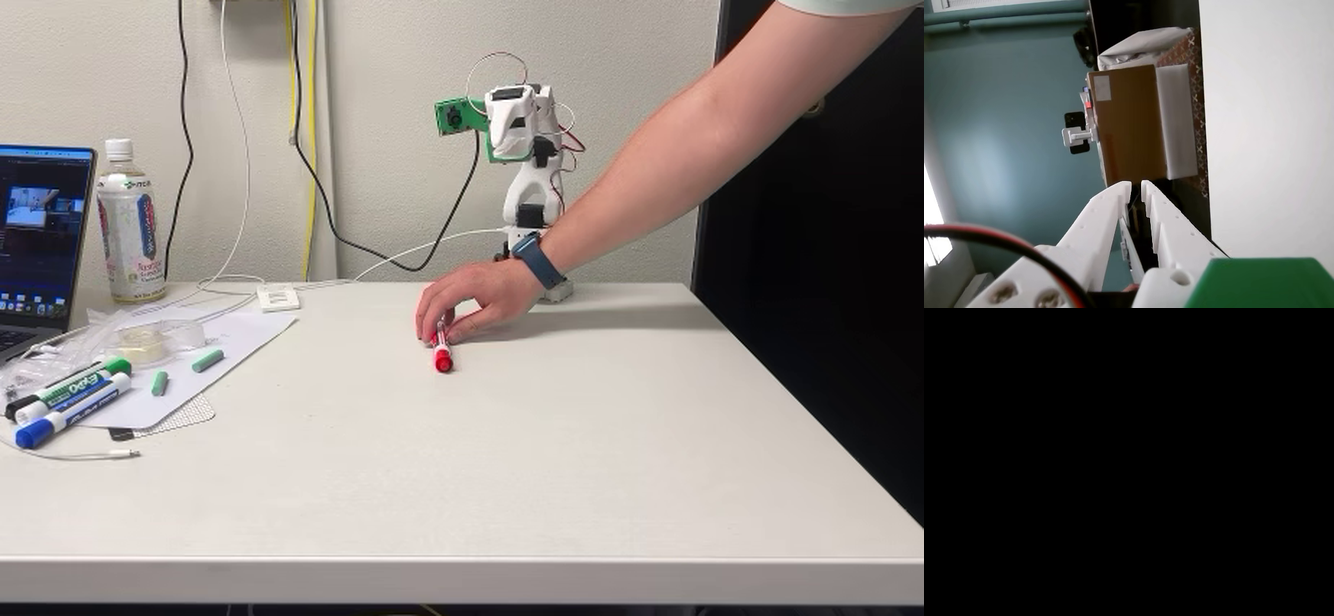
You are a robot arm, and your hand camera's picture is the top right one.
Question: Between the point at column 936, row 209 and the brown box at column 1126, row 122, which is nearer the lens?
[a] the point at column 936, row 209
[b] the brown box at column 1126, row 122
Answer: b

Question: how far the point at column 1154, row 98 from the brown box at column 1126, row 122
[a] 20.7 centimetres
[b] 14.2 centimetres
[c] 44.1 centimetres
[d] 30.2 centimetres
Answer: b

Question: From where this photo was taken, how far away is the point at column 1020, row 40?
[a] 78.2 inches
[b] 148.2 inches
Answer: a

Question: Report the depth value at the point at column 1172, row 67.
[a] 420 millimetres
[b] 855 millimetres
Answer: b

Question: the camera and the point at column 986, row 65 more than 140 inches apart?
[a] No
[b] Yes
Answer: a

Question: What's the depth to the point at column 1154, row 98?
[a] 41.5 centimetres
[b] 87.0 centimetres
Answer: b

